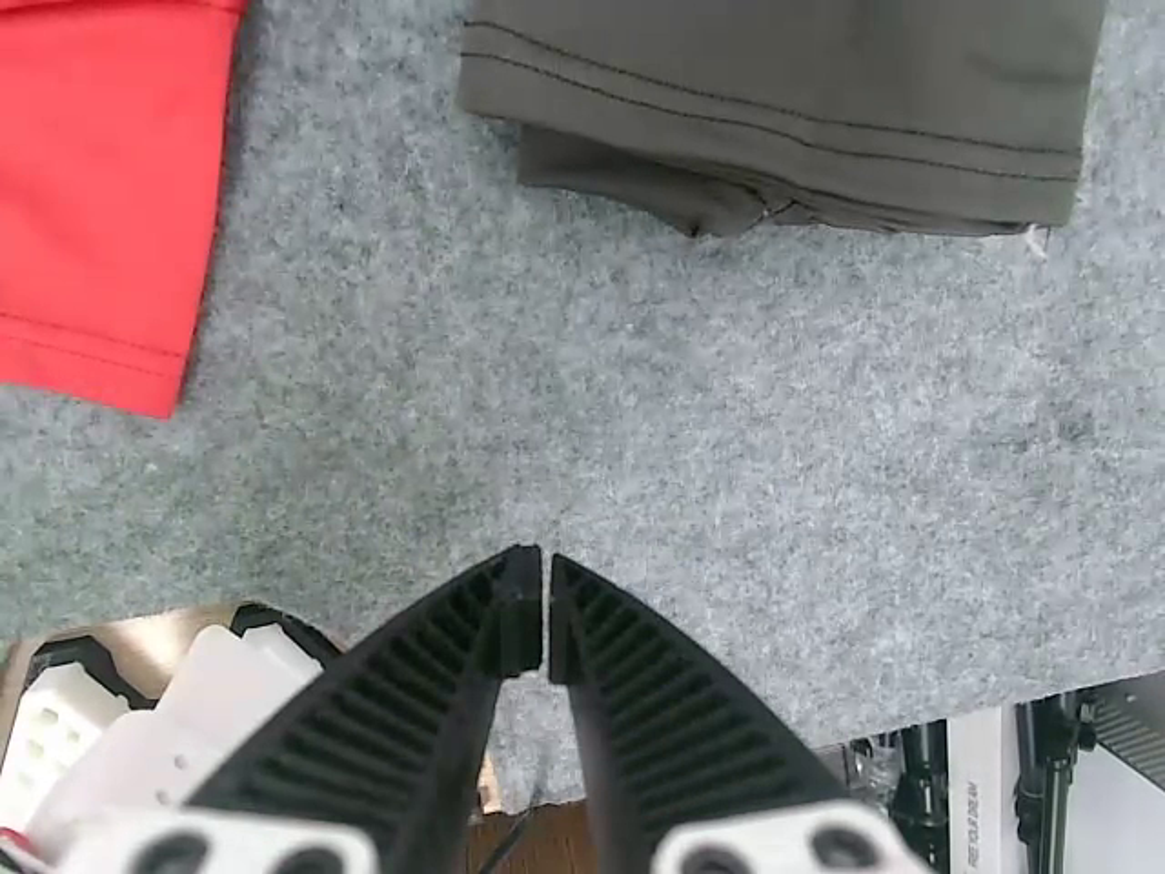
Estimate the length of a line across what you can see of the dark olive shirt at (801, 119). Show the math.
True size ≈ 14.2 cm
Edges: (501, 119), (1083, 119)
Size in the image = 1083 − 501 = 582 px
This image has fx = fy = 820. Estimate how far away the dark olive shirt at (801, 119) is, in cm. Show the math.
Distance from the camera = focal length × true size ÷ size in the image = 820 × 14.2 ÷ 582 = 20.0 cm
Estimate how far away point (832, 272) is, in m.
0.24
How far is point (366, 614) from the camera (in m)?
0.25
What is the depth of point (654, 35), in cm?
19.7
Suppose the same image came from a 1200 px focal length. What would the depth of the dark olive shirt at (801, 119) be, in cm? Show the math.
Distance from the camera = focal length × true size ÷ size in the image = 1200 × 14.2 ÷ 582 = 29.3 cm
